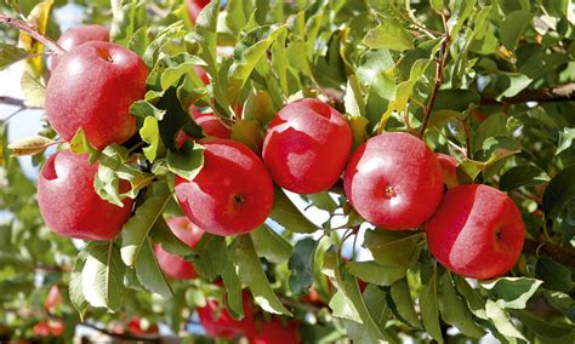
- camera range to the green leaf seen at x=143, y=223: 96 cm
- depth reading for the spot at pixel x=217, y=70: 99 cm
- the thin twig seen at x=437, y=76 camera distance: 95 cm
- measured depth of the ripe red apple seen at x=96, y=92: 91 cm
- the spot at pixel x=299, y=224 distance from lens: 101 cm
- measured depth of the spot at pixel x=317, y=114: 94 cm
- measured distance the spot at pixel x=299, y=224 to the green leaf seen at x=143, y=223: 13 cm
